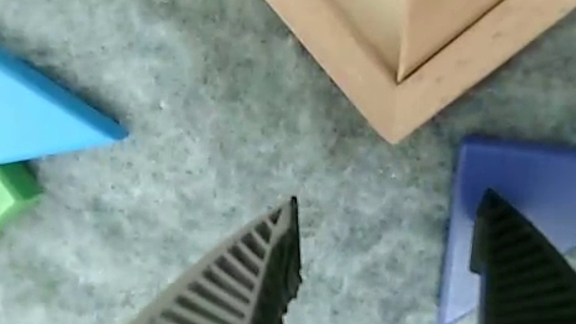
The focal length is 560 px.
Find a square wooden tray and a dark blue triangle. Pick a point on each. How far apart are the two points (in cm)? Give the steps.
Square wooden tray: pixel (333, 47), depth: about 11.0 cm
Dark blue triangle: pixel (566, 196), depth: about 11.9 cm
Gap across the image: about 5.7 cm
Depth gap = 11.9 - 11.0 = 0.9 cm
Distance = sqrt(gap across the image^2 + depth gap^2) = sqrt(5.7^2 + 0.9^2) = 5.8 cm
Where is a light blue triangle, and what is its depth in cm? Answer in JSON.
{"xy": [22, 102], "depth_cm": 12.6}
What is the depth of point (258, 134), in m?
0.126
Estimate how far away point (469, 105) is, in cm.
11.9
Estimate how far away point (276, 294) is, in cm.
10.1
